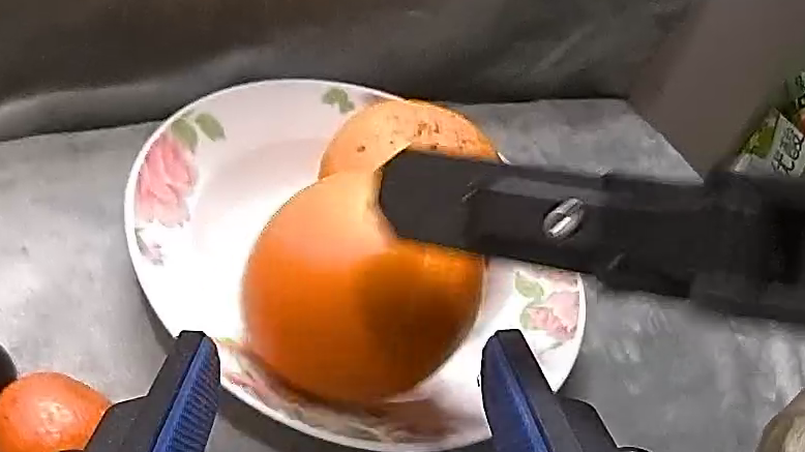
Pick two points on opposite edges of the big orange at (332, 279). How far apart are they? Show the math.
Real size ≈ 6.3 cm
Endpoints: (266, 226), (438, 365)
Size in pixels = √((438 - 266)² + (365 - 226)²) = 221 px
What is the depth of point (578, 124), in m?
0.40
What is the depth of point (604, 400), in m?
0.24
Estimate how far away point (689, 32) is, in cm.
47.0
